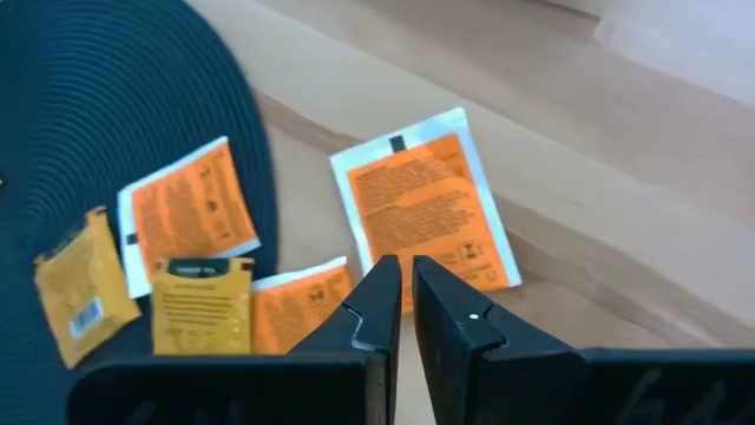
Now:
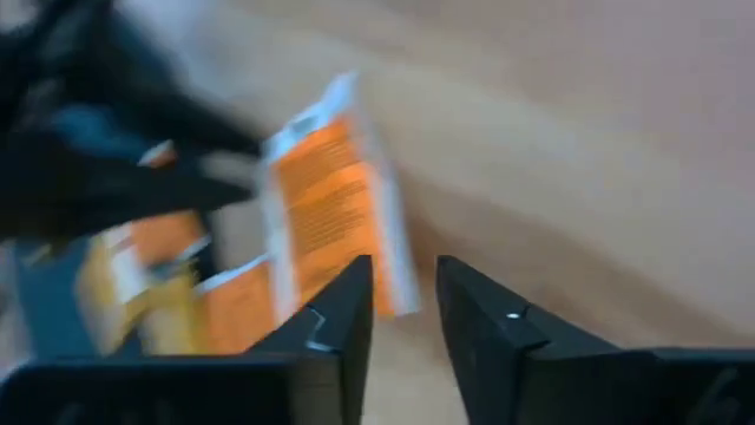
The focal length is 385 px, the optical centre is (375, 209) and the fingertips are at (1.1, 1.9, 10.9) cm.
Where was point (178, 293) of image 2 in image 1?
[231, 291]
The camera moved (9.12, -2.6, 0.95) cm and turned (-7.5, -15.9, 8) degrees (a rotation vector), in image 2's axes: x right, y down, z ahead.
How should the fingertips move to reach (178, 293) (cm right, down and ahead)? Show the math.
Match in image 1: (231, 291)
Lens distortion: small
Corrected for the turn = (231, 291) rotated by (7.5, 15.9, -8) degrees = (354, 247)
Disparity in x = 354 - 178 = 176 px
Pixels from centre = 354 - 375 = -21 px
Depth = (focal length · move right - pixels from centre · move ahead) / disparity = (385 · 9.12 - (-21) · 0.95) / 176 = (3511.2 - (-19.95)) / 176 = 3531.15 / 176 = 20.1 cm
Right of the camera = (x - centre x) · depth / focal length = (178 - 375) · 20.1 / 385 = -10.3 cm
Down from the camera = (y - centre y) · depth / focal length = (293 - 209) · 20.1 / 385 = 4.4 cm
From the fingertips = (right, down, depth) - fingertips = (-10.3, 4.4, 20.1) - (1.1, 1.9, 10.9) = (-11.4, 2.5, 9.2) cm
Between the fingers? no
